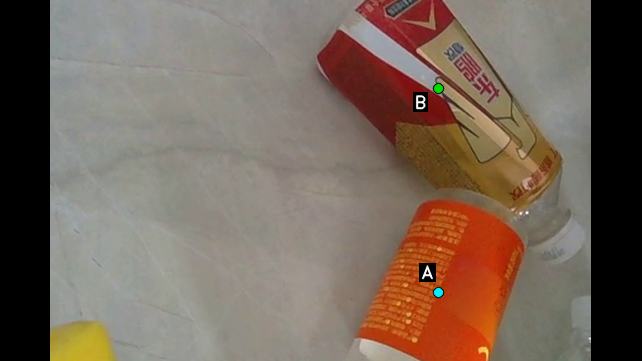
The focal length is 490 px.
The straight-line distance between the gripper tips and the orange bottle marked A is 4.9 inches.
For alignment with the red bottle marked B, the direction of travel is right.
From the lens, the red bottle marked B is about 9.6 inches away.
